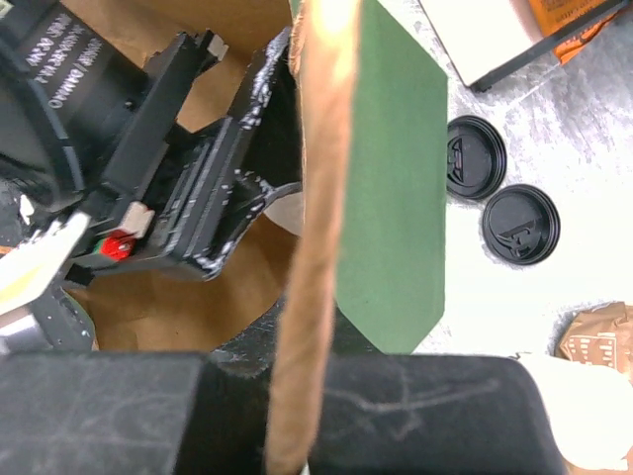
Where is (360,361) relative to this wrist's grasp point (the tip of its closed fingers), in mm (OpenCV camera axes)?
(8, -8, -116)

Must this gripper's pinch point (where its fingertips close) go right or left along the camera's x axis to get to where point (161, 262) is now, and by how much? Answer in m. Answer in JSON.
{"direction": "left", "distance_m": 0.040}

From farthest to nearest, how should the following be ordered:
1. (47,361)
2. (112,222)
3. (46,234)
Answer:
(46,234)
(112,222)
(47,361)

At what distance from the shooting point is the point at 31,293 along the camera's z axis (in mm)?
113

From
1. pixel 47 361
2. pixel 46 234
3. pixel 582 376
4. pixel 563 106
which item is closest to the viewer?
pixel 47 361

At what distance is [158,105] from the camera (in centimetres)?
12.7

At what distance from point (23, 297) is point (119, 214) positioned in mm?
38

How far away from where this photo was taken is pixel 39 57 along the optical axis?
0.111 m

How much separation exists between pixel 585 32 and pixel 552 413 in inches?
15.24

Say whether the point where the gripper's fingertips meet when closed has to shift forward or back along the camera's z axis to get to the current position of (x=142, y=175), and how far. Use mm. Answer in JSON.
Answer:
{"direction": "back", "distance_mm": 31}

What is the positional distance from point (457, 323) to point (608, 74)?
0.362 metres

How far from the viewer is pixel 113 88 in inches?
4.94

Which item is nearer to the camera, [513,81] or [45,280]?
[45,280]

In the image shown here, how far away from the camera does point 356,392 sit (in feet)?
0.103

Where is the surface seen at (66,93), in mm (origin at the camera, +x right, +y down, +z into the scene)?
(-77, -43, 116)

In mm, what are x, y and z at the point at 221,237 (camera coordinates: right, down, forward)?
(-31, 0, 116)

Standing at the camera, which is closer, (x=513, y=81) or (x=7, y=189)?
(x=7, y=189)

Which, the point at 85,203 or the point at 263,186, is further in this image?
the point at 263,186

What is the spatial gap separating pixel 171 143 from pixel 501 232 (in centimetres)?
39.7

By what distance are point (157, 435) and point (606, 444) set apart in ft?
1.433

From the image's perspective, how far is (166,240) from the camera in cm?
10.6

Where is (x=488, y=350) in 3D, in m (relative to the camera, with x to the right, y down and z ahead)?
(0.187, 0.131, 0.440)

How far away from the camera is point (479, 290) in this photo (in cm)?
44.0

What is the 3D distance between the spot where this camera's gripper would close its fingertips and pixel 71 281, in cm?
10.5

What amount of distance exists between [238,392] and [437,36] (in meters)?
0.483

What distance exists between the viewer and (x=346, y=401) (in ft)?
0.101

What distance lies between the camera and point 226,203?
0.115 m
